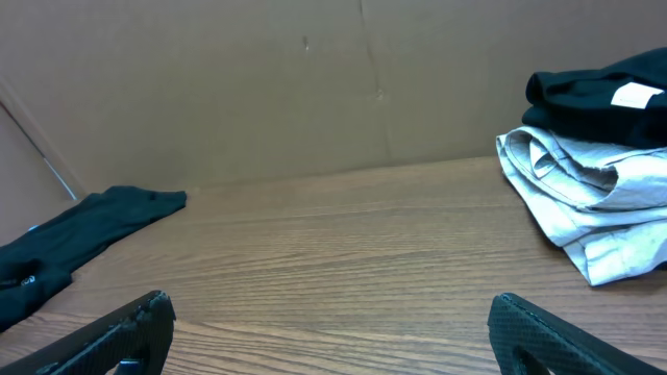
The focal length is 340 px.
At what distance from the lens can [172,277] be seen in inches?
18.42

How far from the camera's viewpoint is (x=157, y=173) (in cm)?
78.5

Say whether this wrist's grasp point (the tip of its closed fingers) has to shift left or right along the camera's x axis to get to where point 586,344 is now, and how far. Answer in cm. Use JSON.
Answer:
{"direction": "right", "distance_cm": 4.8}

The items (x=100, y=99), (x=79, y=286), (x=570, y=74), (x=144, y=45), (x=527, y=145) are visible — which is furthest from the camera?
(x=100, y=99)

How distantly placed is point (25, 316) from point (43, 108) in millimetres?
526

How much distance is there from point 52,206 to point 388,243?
0.94 m

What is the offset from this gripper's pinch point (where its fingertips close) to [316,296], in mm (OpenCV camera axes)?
(-15, 86, 276)

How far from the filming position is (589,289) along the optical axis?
0.971ft

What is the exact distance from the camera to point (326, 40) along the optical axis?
544 mm

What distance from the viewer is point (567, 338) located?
66mm

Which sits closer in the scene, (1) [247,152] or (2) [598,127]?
(2) [598,127]

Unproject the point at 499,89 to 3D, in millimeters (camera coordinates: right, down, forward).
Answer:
(264, -152, 525)

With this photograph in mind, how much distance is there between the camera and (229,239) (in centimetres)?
53.2

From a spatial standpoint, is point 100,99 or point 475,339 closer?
point 475,339

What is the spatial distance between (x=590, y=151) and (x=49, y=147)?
1082mm

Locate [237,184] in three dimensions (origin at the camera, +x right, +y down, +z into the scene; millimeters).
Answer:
(-203, -3, 736)

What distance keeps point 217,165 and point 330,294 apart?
0.46 m

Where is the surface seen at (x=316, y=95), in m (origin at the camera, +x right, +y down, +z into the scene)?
(-0.025, -0.160, 0.595)

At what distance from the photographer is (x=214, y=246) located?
1.714 ft

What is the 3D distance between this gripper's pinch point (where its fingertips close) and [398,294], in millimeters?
272

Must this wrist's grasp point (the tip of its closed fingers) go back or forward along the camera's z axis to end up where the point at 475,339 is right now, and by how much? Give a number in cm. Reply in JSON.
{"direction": "forward", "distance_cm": 18.5}

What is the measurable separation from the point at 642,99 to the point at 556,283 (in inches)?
6.99

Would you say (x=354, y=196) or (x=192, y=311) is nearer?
(x=192, y=311)

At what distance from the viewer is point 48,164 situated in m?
0.88

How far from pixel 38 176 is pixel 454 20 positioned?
1043 millimetres

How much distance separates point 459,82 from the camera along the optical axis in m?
0.53

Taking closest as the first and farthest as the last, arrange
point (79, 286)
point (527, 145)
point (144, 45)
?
point (527, 145) < point (79, 286) < point (144, 45)
